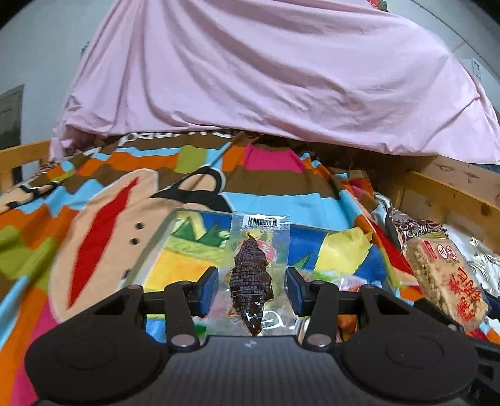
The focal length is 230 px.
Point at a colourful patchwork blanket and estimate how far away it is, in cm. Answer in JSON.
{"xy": [94, 225], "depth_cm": 32.7}
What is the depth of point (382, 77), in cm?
46.2
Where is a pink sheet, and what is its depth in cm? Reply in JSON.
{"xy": [266, 78], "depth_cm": 55.0}
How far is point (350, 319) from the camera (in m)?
0.232
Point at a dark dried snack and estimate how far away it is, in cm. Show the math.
Position in the image: (250, 276)
Edges: (229, 287), (271, 282)
Apparent size = √((271 - 229)² + (287 - 282)²) = 42 px
Actual size ≈ 2.6 cm
Distance = focal length · actual size / apparent size = 230 · 2.6 / 42 = 14.2 cm
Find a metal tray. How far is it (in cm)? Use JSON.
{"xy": [200, 213], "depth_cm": 41.2}
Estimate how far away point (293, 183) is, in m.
0.486
